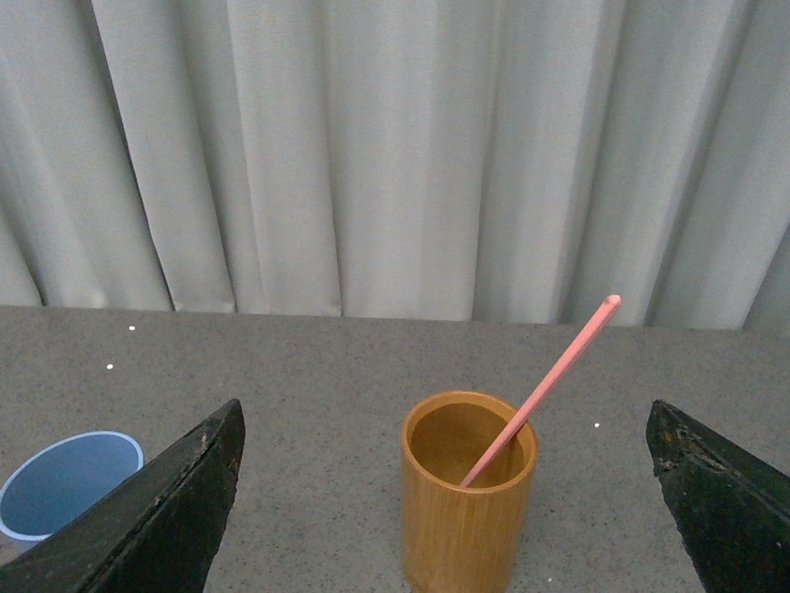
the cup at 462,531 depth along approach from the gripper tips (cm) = 10.3
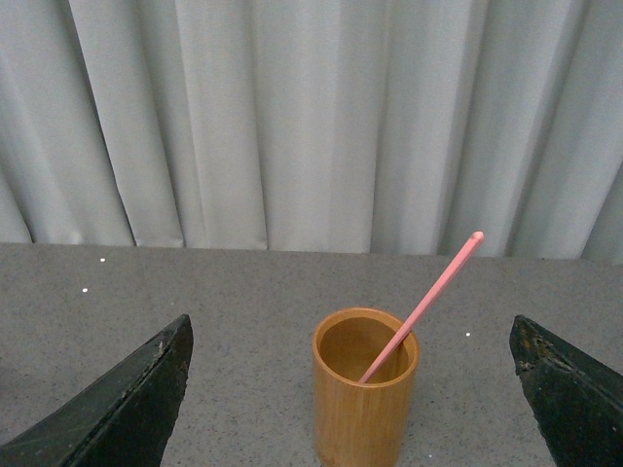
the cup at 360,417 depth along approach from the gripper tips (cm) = 10.5
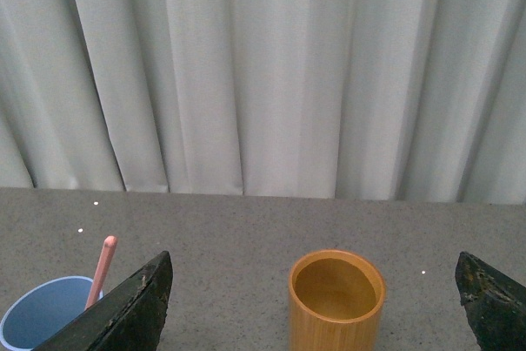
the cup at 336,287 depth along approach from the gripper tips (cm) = 17.2
